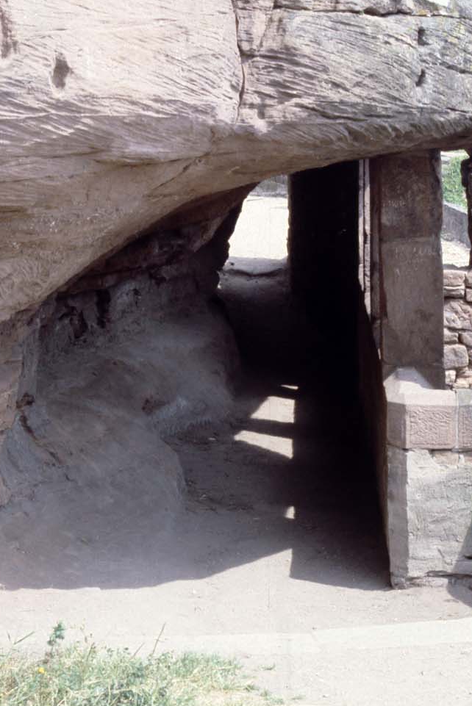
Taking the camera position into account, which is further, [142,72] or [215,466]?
[215,466]

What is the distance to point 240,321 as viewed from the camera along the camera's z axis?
1276 centimetres

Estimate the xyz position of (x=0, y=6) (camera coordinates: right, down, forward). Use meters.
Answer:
(-0.93, -1.37, 3.98)

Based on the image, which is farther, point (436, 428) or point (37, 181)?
point (436, 428)

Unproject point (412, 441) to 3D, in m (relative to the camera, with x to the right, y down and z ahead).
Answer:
(0.99, 0.50, 5.73)

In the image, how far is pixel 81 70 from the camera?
4.12 m

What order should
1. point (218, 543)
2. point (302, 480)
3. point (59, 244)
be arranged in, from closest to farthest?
point (59, 244) < point (218, 543) < point (302, 480)

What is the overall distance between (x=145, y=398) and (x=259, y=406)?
191 cm

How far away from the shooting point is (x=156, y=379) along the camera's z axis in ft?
28.5

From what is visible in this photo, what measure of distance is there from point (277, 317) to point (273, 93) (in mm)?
8390

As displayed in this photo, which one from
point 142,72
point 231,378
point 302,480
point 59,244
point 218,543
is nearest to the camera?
point 142,72

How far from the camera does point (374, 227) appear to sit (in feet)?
25.3

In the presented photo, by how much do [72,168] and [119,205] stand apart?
18.9 inches

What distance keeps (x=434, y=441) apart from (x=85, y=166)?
2549 millimetres

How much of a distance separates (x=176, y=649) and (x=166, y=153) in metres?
2.16

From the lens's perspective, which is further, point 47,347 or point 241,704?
point 47,347

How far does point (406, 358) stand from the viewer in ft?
21.0

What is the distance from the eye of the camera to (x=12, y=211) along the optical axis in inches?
183

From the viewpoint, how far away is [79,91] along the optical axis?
13.5 feet

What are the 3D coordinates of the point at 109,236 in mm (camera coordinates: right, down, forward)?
(-697, -642, 5611)

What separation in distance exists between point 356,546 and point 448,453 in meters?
1.20

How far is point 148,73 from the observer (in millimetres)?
4289

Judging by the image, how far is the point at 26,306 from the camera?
5675mm
